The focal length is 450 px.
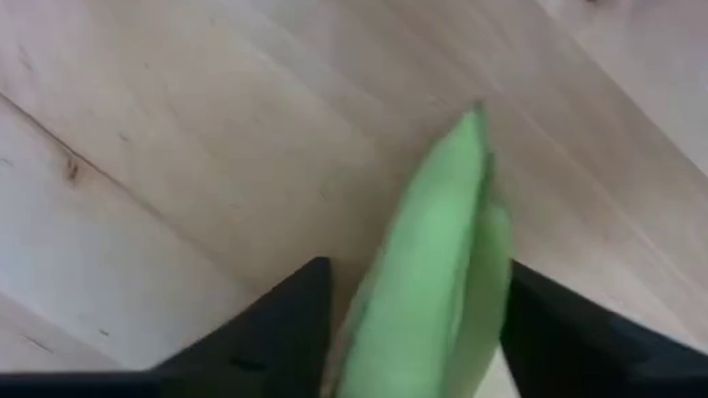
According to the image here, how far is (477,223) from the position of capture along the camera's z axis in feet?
0.293

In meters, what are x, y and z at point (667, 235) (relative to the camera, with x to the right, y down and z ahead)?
(0.075, 0.009, 0.102)

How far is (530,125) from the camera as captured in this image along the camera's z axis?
9.5 cm

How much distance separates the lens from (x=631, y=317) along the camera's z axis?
109 millimetres

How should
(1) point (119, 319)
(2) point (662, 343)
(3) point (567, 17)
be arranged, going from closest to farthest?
1. (2) point (662, 343)
2. (3) point (567, 17)
3. (1) point (119, 319)

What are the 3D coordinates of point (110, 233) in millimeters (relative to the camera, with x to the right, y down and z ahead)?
(-55, 8, 105)

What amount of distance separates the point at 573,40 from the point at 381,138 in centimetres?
4.4

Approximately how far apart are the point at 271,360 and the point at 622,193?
0.085m

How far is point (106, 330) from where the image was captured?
11.4 centimetres

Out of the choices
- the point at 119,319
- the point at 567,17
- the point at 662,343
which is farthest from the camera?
the point at 119,319

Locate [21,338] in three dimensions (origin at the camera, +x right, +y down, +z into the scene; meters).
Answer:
(-0.082, 0.035, 0.114)

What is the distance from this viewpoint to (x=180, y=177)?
0.100 meters

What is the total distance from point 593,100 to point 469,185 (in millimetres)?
34

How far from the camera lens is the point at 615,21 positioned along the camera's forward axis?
0.087 metres

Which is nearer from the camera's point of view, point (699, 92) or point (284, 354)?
point (284, 354)

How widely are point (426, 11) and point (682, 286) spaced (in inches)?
3.60

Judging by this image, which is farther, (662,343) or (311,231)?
(311,231)

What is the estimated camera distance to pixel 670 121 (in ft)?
0.305

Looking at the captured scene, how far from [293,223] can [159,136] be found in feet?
0.111

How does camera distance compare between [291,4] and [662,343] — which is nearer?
[662,343]

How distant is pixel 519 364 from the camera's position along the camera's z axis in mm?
89

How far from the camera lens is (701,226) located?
10.1cm

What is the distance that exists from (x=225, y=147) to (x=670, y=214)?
0.102m
